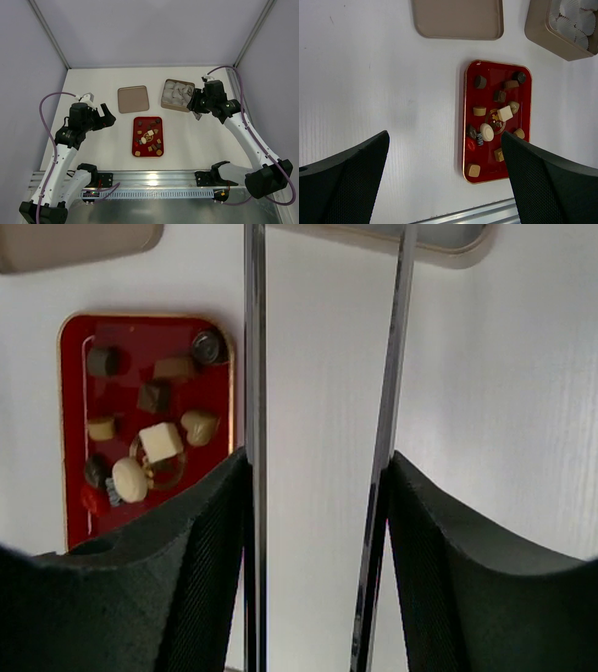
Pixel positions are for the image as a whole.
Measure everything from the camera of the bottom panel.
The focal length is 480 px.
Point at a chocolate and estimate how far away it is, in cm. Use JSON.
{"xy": [160, 439], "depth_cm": 37.6}
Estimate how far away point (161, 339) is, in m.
0.382
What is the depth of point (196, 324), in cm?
36.5
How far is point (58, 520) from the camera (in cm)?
44.8
